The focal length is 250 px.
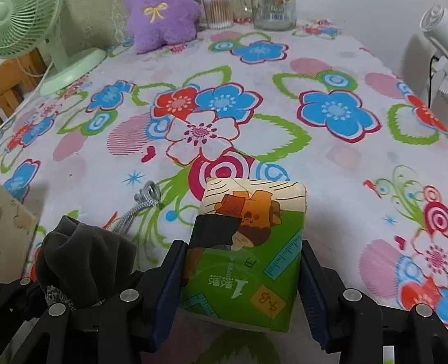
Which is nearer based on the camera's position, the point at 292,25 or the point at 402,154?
the point at 402,154

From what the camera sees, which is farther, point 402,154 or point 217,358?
point 402,154

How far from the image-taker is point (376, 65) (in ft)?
0.892

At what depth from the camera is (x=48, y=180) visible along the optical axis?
0.715ft

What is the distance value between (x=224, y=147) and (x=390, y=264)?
149 mm

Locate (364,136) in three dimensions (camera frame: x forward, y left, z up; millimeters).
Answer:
(189, -119, 40)

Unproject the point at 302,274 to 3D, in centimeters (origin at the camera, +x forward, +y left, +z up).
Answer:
(9.6, -3.2, -3.9)

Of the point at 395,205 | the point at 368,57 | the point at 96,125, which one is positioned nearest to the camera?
the point at 395,205

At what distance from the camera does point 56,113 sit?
32.1 centimetres

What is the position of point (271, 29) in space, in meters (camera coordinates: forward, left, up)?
(0.378, -0.080, 0.267)

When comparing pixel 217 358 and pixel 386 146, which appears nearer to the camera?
pixel 217 358

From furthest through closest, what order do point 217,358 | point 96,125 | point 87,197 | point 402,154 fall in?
point 96,125
point 87,197
point 402,154
point 217,358

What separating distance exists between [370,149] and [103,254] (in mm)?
201

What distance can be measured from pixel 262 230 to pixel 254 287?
2.6cm

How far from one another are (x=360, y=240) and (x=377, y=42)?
63.1cm

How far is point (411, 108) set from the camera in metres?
0.207

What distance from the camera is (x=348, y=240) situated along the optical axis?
13.6 cm

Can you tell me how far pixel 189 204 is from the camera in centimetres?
17.2

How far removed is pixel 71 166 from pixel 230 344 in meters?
0.219

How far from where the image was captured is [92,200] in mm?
190

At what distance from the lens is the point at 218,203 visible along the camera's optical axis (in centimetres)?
12.3

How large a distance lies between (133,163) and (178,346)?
15.2 cm

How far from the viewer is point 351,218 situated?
0.145 m
